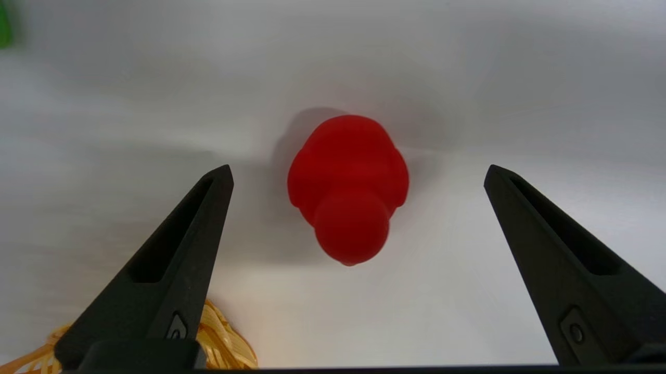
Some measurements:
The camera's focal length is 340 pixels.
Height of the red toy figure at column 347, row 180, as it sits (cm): 4
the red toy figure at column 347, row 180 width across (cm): 4
